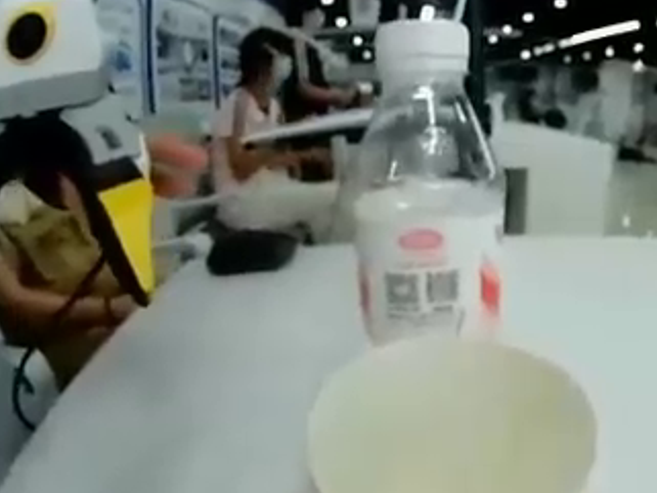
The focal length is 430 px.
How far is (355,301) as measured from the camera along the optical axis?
341 millimetres

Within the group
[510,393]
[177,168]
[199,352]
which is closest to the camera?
[510,393]

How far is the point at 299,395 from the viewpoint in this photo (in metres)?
0.235

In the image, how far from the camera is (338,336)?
0.292 m

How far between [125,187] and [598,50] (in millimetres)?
5161

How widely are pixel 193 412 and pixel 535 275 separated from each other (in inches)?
11.56

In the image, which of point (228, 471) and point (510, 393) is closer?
point (510, 393)

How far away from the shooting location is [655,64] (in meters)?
3.539

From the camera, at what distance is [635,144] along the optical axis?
3.926 m

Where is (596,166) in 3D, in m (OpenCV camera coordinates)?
(1.130, -0.402, 1.628)

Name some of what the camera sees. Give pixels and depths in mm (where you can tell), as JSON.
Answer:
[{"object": "cup", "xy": [453, 467]}, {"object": "bottle", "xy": [428, 221], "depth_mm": 139}]

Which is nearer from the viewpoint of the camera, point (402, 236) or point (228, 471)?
point (402, 236)

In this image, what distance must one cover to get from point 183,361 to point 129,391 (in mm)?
46

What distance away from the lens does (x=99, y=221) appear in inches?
5.84

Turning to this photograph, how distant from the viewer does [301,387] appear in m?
0.242

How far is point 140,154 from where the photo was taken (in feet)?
0.562

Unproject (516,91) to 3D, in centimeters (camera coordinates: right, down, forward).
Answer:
(186.2, -174.3, 413.8)
